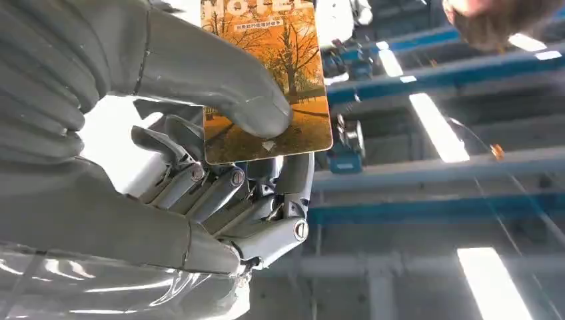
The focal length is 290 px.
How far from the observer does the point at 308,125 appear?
4.78 inches
